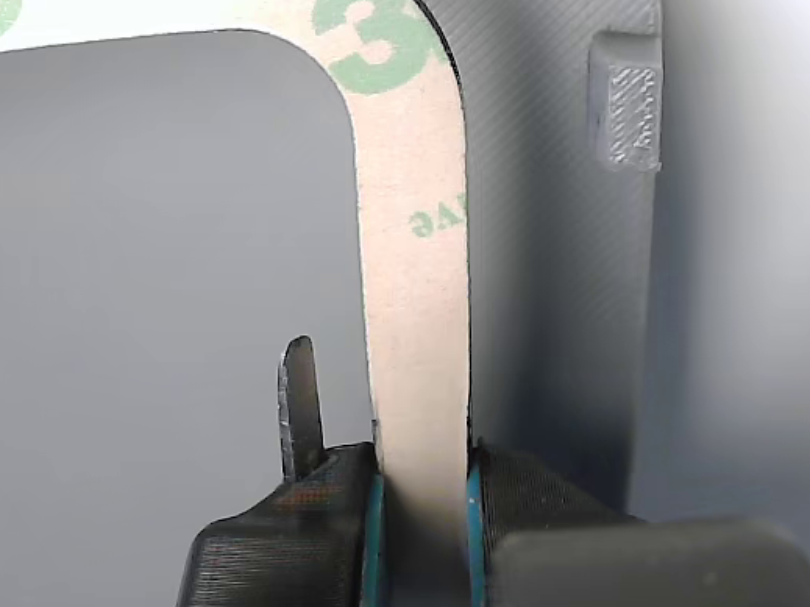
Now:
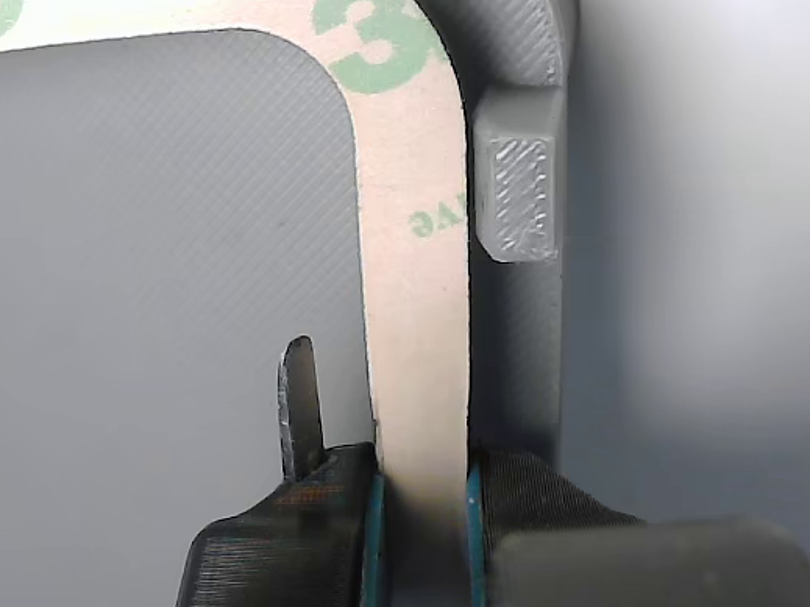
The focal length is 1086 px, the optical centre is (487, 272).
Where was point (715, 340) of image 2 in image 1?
[774, 290]
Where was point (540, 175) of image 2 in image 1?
[649, 98]
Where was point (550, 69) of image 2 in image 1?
[650, 20]
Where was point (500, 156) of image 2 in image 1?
[616, 80]
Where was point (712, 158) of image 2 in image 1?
[776, 122]
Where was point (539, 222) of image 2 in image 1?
[646, 137]
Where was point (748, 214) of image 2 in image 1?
[807, 174]
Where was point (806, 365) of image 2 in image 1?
out of view
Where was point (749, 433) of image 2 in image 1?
[803, 379]
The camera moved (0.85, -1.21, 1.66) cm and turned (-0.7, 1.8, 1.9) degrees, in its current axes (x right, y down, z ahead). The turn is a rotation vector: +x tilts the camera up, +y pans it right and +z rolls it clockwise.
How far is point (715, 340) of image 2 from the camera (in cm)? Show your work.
Same point in image 1: (774, 290)
Lens distortion: too large to triangulate
Depth ≈ 17.8 cm
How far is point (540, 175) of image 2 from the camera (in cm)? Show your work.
Same point in image 1: (649, 98)
Lens distortion: small
Corrected for the turn = (649, 98) rotated by (0.7, -1.8, -1.9) degrees = (609, 80)
Parallax in y = 80 - 175 = -95 px
Pixels from centre = 80 - 272 = -192 px
Depth = (focal length × move down - pixels from centre × move ahead) / parallax = (1086 × (-1.21) - (-192) × 1.66) / (-95) = (-1314.06 - (-318.72)) / (-95) = -995.34 / (-95) = 10.5 cm
